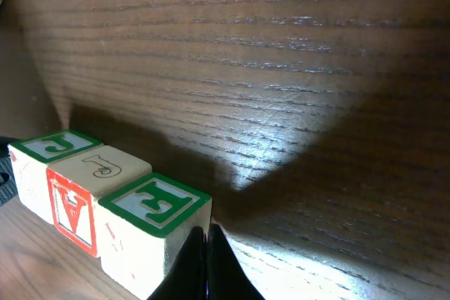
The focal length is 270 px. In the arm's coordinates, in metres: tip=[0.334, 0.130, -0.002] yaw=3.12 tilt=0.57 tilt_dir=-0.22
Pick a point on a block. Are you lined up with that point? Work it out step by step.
Block: pixel (150, 212)
Going straight down, the gripper lands at: (216, 231)
Gap right in the image ≈ -0.013 m
Gap up in the image ≈ 0.015 m
Image right, in the arm's axes = (cos(yaw), sin(yaw)) = (cos(3.12), sin(3.12)) = (-1.000, 0.022)
Image up, in the arm's axes = (-sin(yaw), cos(yaw)) = (-0.022, -1.000)
Move = gap right · image right + gap up · image up = -0.013 · (-1.000, 0.022) + 0.015 · (-0.022, -1.000) = (0.013, -0.015) m
Goal = tip + move = (0.334, 0.130) + (0.013, -0.015) = (0.347, 0.115) m
Distance to move = √(0.013² + (-0.015)²) = 0.01985 m
Lined up (within 0.02 m)? 0.01985 < 0.02, so yes
